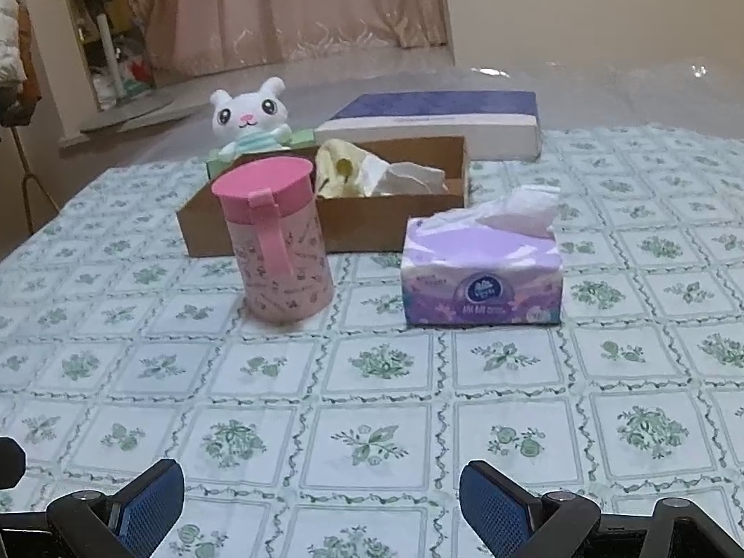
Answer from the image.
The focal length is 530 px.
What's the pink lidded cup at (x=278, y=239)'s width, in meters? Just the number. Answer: 0.084
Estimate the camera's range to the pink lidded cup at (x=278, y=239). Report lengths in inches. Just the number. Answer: 17.4
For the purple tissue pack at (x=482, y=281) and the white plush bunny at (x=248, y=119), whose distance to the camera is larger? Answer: white plush bunny
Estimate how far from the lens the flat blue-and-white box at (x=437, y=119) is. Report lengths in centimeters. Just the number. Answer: 76.4
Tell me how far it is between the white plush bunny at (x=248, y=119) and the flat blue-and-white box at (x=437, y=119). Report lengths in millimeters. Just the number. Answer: 299
